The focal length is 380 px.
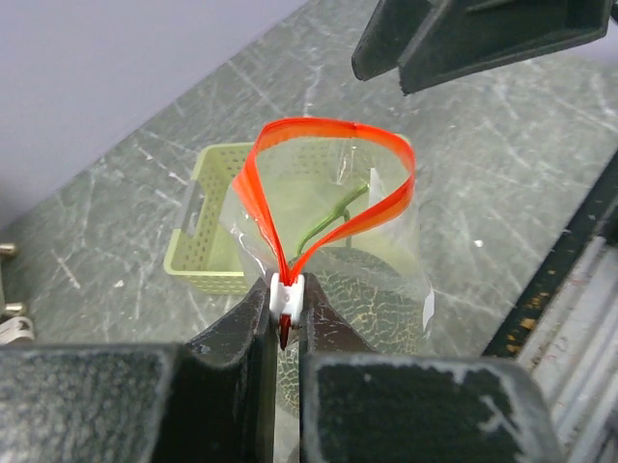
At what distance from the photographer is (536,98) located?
23.87 inches

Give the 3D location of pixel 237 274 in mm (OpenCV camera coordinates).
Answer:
(-80, 45, 425)

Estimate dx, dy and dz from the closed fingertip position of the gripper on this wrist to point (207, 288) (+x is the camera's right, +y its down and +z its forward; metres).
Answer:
(-0.133, 0.053, 0.343)

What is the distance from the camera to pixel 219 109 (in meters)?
0.72

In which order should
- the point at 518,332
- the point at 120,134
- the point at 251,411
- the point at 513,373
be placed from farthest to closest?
the point at 120,134, the point at 518,332, the point at 251,411, the point at 513,373

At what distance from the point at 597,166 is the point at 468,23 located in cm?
50.4

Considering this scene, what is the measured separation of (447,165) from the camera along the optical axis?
563mm

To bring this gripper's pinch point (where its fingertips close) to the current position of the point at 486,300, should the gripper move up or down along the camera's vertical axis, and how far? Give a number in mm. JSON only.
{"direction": "down", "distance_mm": 60}

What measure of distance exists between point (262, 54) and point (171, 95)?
210mm

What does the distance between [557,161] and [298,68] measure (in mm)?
489

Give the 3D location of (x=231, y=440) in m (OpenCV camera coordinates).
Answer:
(-0.013, 0.035, 0.063)

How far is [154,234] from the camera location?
0.58 m

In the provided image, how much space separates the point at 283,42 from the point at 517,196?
57.5cm

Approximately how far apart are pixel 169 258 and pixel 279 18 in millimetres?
667

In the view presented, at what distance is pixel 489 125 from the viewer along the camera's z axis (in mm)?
592

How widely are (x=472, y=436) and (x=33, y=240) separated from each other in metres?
0.75

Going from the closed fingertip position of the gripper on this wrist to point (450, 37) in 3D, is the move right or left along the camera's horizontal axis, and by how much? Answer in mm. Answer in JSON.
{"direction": "right", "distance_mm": 55}

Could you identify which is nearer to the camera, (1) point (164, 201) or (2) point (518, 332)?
(2) point (518, 332)

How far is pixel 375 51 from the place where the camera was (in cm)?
19.4

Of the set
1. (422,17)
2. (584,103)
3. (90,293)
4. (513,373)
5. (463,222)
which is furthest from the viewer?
(584,103)

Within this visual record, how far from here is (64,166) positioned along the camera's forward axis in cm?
66.8

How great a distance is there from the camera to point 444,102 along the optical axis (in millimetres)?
635

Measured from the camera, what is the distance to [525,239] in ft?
1.57

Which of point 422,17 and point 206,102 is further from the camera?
point 206,102

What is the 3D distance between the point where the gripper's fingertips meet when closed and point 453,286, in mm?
363

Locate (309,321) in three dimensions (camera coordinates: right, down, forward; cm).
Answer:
(0.0, 2.3, 9.7)

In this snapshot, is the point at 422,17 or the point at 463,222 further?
the point at 463,222
